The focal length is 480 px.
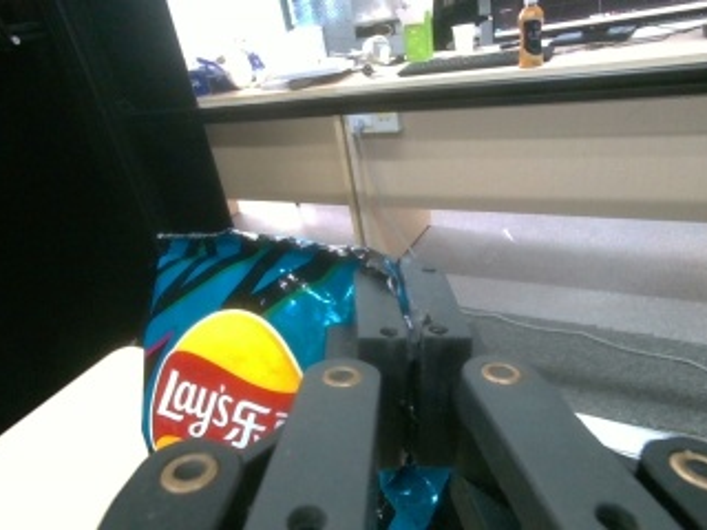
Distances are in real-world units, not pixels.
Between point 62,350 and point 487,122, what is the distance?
1305 mm

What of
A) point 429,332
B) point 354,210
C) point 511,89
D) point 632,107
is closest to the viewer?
point 429,332

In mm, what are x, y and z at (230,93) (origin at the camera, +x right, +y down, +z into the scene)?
(-438, -611, 1713)

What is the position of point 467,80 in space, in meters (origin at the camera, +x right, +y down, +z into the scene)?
(0.200, -0.324, 0.846)

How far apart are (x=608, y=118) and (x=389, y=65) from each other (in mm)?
748

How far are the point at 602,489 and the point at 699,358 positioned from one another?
1.504m

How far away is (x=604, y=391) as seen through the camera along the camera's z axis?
121.4cm

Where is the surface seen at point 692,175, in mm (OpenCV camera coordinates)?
(820, -216, 1160)

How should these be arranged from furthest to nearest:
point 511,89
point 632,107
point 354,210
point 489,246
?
point 489,246 → point 354,210 → point 632,107 → point 511,89

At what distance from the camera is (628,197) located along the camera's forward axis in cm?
125.5

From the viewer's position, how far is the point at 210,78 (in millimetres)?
1708

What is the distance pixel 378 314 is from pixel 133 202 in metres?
1.402

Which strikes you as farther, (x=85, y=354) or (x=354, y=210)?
(x=354, y=210)

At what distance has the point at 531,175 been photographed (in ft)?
4.405

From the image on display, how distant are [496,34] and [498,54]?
207mm

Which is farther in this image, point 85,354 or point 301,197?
point 301,197

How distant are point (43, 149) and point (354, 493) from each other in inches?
55.22

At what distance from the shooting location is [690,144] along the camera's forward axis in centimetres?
113.0

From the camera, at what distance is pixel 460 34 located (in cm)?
157.6

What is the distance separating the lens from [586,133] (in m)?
1.223

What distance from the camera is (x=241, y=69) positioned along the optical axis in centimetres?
180.2

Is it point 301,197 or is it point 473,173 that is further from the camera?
point 301,197

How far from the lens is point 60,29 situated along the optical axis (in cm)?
111.7
